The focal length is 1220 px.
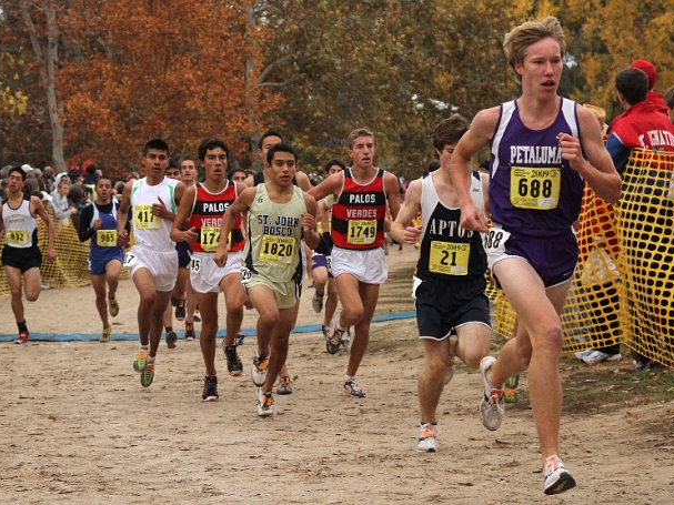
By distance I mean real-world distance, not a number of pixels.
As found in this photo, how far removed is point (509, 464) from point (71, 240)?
19.1 m

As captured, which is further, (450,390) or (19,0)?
(19,0)

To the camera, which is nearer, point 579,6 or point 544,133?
point 544,133

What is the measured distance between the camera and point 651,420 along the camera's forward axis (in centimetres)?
782

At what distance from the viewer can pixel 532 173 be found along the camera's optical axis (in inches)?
237

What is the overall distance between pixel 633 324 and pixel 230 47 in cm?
2498

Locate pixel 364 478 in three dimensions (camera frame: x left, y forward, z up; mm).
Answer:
(-154, 6747, -1257)

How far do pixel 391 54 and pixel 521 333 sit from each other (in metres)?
32.7

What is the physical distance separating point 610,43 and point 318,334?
3278 centimetres

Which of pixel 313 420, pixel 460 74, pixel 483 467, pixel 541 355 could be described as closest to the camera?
pixel 541 355

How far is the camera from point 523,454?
23.8 feet

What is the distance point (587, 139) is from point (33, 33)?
109 ft

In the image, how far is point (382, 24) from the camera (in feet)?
128

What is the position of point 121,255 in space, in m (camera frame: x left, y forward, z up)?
(2.72, 15.34, -0.04)

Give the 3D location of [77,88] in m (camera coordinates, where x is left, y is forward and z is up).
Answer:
(7.44, 34.79, 4.71)

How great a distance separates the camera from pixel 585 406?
28.6ft

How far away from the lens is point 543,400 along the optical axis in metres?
5.70

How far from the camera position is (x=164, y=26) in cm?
3147

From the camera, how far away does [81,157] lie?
3673cm

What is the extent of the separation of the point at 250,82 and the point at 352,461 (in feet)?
93.9

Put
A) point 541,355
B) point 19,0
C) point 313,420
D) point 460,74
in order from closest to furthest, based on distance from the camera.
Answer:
point 541,355 → point 313,420 → point 19,0 → point 460,74

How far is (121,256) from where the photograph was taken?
1528 cm
